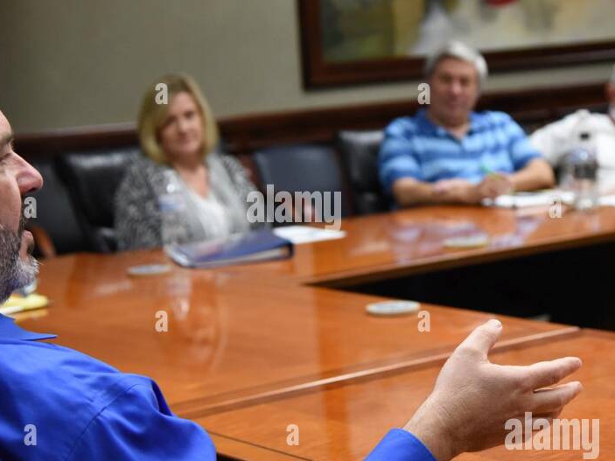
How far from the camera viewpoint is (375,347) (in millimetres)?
2241

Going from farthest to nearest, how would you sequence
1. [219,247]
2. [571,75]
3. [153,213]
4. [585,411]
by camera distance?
[571,75] > [153,213] > [219,247] > [585,411]

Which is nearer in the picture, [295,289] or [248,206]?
[295,289]

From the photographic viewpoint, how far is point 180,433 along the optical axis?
3.83ft

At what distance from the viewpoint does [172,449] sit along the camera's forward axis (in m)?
1.15

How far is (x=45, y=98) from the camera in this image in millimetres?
5470

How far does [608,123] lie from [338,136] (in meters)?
1.14

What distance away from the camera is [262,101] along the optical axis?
235 inches

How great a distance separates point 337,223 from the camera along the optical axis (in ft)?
13.5

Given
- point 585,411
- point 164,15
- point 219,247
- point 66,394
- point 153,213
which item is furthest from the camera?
point 164,15

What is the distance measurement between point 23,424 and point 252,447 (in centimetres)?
62

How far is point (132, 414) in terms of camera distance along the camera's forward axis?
1.13 m

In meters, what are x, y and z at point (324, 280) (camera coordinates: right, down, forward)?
(0.04, 0.12, 3.07)

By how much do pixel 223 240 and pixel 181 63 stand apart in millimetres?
2332

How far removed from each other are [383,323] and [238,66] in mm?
3580

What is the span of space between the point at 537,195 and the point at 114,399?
341 cm

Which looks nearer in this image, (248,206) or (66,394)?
(66,394)

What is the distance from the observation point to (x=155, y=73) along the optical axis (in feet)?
18.7

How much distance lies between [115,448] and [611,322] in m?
3.48

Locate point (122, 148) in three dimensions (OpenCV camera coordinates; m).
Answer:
(-0.78, -0.34, 5.38)

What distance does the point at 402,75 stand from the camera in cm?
626

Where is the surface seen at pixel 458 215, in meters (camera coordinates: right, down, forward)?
(0.48, -0.05, 4.10)

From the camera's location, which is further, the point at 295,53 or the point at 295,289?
the point at 295,53
